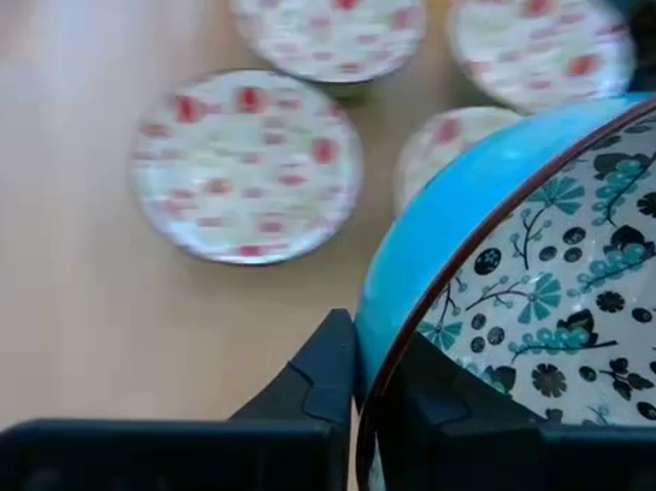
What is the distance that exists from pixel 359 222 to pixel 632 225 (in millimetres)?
181

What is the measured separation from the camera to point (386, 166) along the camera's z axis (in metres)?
0.314

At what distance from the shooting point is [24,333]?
9.99 inches

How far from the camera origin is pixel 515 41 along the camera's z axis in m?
0.340

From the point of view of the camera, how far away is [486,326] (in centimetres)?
13.9

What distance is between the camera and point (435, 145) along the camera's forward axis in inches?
10.95

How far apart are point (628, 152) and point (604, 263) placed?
38mm

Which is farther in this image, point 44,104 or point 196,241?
point 44,104

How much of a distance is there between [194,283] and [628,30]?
1.266 ft

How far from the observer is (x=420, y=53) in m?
0.347

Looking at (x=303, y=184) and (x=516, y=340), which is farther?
(x=303, y=184)

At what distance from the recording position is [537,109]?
30.8 centimetres

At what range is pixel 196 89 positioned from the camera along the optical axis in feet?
0.885

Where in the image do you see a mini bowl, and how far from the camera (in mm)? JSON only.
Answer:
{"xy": [567, 256], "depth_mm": 138}

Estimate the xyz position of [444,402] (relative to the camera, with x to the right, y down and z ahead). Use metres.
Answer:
(0.016, 0.021, 0.062)

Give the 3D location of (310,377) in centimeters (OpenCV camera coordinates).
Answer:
(-0.3, 2.0, 6.9)

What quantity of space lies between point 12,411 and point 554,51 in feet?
1.376

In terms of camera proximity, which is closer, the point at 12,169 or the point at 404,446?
the point at 404,446
